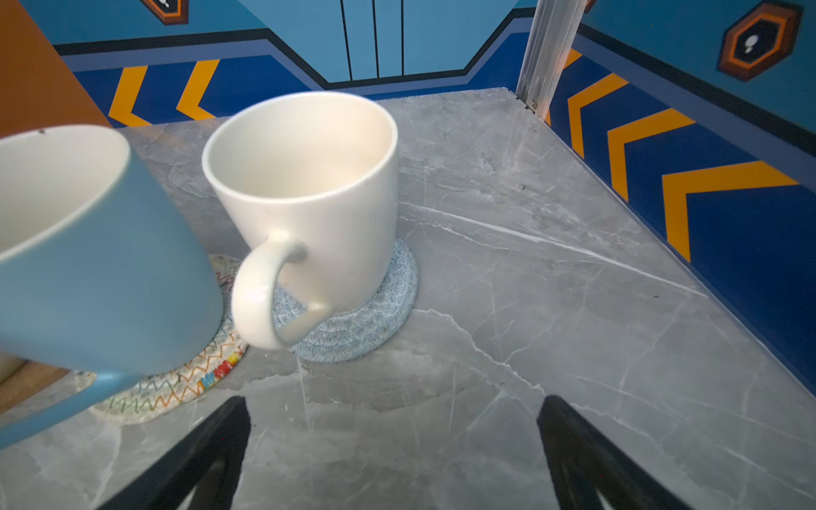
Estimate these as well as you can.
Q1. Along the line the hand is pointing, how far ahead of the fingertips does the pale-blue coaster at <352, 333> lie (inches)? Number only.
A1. 3

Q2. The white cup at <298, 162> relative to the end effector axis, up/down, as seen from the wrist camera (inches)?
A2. up: 2

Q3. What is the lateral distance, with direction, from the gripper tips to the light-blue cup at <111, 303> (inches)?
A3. left: 4

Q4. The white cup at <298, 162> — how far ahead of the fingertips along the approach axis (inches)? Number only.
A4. 4

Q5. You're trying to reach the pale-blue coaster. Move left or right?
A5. left

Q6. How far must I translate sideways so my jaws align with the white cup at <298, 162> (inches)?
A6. left: 2

